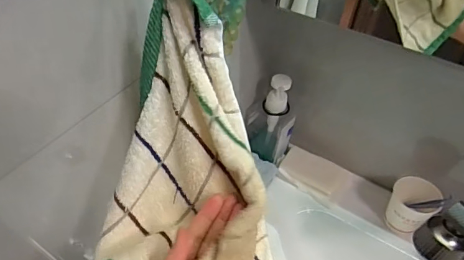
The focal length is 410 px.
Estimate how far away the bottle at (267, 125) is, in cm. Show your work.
Endpoints: (283, 73), (261, 160)
True span ~ 16.5 cm
Span in pixels = sqrt((283 - 261)**2 + (160 - 73)**2) = 90 px
Distance from the camera = focal length * true span / span in pixels = 410 * 16.5 / 90 = 75.2 cm
